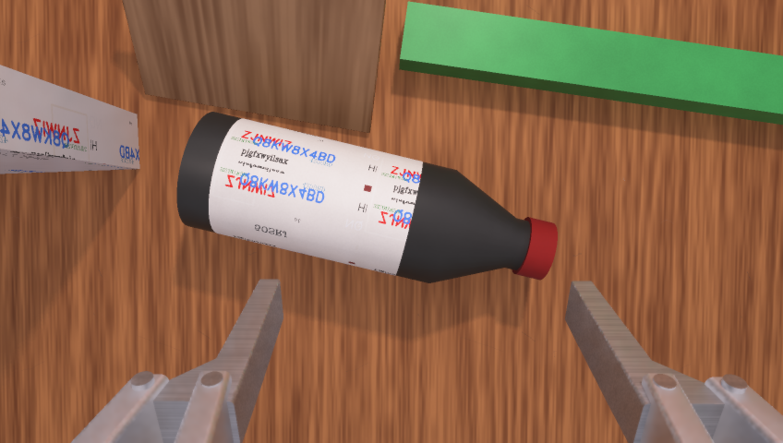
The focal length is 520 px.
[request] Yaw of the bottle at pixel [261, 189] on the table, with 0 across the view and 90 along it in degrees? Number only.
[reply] 13
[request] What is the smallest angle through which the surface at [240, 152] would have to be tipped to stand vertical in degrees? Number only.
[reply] 67
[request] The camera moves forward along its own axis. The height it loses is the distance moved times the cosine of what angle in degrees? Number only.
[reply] 2
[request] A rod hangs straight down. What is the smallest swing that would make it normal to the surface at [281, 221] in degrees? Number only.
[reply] 29
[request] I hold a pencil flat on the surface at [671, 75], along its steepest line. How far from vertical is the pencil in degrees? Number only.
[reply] 90
